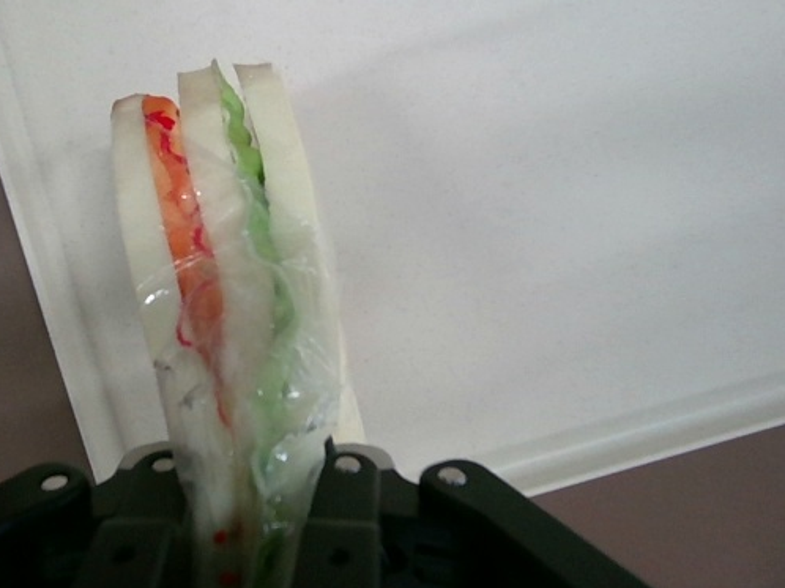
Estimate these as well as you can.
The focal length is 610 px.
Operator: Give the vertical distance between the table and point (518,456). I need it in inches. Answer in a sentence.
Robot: Measured up from the table, point (518,456) is at 0.0 inches.
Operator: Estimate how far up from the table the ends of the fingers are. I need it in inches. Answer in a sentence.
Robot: To bring its tips level with the table, the hand must descend 3.4 inches.
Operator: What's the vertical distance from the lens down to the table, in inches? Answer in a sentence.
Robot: The lens's height over the table is 9.5 inches.
